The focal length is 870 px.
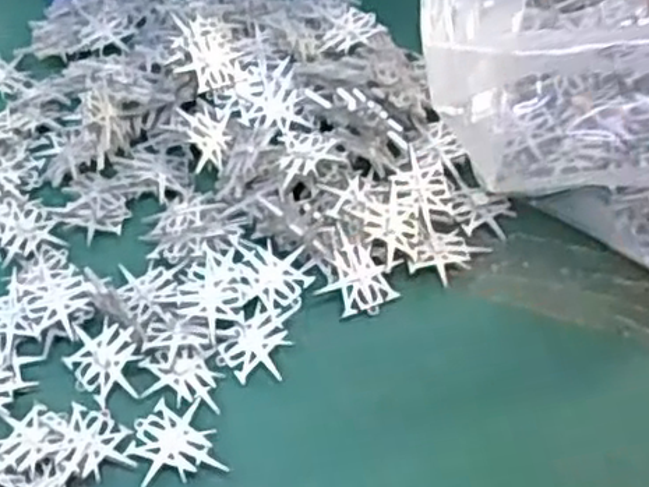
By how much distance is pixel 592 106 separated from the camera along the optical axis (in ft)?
1.385

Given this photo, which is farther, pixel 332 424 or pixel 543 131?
pixel 543 131

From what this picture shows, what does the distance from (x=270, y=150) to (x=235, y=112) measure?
3.7 centimetres

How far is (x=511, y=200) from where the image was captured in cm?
43.1

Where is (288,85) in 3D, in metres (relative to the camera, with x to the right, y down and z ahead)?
(-0.019, -0.080, 0.437)

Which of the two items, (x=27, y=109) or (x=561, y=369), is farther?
(x=27, y=109)

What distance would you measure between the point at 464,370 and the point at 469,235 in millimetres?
68

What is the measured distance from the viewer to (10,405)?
347 mm

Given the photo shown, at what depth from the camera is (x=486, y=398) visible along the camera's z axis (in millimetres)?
379

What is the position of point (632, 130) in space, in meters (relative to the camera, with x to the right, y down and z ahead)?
(0.135, -0.051, 0.414)

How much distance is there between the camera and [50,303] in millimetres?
367

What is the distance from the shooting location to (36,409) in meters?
0.349

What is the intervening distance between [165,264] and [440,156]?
141mm

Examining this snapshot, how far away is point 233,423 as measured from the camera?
35.5 centimetres

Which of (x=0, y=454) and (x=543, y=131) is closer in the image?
(x=0, y=454)

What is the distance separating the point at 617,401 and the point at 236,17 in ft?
0.900

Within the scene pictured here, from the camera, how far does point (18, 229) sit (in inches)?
15.50

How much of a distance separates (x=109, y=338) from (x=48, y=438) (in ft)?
0.156

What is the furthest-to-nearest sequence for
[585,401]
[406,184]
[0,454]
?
[406,184] → [585,401] → [0,454]

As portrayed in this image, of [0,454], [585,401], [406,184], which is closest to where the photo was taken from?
[0,454]

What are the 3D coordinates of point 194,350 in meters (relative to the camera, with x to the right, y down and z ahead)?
(-0.056, 0.046, 0.370)

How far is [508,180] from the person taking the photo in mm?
422

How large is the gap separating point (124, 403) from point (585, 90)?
253mm
